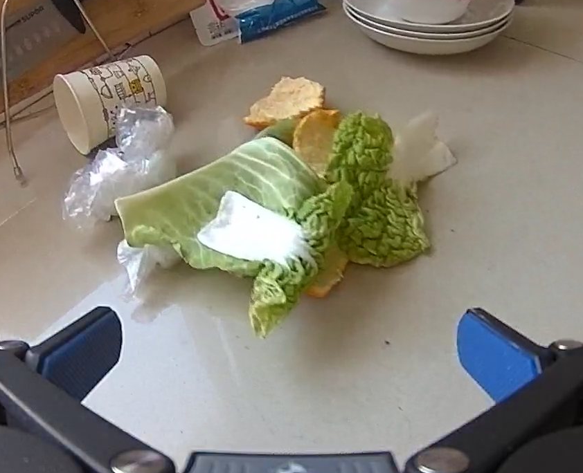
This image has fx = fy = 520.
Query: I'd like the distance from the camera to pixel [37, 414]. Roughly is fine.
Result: 7 cm.
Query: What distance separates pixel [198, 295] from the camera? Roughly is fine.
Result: 30 cm.
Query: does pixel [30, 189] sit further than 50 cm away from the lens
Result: Nope.
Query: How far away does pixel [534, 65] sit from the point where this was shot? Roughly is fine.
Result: 45 cm.
